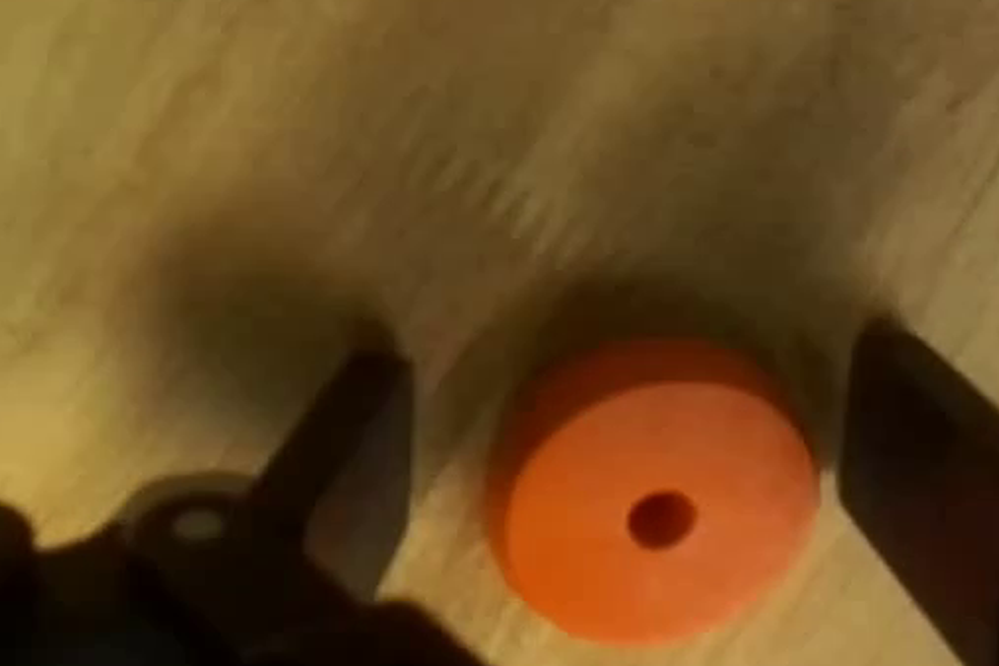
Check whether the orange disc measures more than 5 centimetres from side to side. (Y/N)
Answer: N
